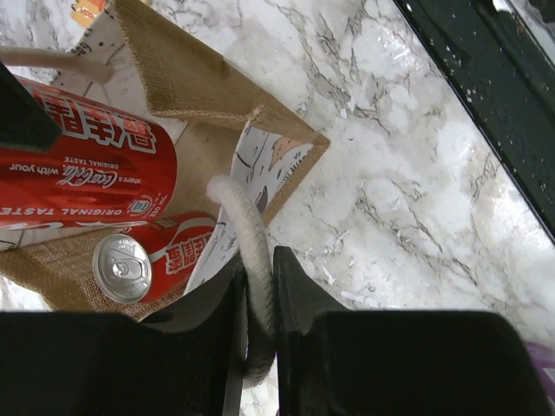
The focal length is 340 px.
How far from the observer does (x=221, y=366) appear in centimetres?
6.7

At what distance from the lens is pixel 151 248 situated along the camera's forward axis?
0.825ft

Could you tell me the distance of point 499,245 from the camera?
28.4 centimetres

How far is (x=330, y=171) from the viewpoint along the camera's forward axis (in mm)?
317

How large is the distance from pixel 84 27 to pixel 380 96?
324mm

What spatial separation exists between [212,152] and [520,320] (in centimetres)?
31.8

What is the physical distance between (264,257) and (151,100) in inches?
4.98

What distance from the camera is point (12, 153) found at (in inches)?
4.69

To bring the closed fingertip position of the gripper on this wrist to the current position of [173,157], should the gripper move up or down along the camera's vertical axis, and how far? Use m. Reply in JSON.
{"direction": "up", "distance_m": 0.049}

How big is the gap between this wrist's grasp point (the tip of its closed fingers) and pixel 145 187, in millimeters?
74

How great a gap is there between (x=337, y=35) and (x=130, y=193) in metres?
0.236

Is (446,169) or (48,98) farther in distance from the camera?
(446,169)

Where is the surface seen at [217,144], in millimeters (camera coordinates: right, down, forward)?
(-64, -69, 343)

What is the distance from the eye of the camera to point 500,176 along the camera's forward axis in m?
0.278

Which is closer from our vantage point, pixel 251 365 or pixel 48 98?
pixel 251 365

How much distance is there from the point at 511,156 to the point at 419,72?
4.03 inches

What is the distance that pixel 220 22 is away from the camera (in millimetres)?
331

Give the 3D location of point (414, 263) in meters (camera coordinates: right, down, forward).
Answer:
(0.121, 0.045, 0.305)

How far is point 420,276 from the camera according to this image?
0.305 m

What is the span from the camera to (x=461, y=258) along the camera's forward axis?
0.293 m

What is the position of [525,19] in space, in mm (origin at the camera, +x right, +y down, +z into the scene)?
(188, -149, 259)

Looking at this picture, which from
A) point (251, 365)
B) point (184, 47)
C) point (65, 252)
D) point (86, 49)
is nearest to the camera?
point (251, 365)

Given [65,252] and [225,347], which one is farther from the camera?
[65,252]

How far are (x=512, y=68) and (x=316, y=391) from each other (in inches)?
12.88

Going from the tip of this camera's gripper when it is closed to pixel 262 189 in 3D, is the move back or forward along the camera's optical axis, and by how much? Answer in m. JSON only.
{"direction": "forward", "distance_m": 0.105}

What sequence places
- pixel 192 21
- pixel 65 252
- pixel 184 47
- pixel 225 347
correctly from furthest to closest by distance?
1. pixel 192 21
2. pixel 65 252
3. pixel 184 47
4. pixel 225 347

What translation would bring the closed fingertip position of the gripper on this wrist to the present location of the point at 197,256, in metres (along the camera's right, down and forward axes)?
(-0.066, 0.020, 0.148)
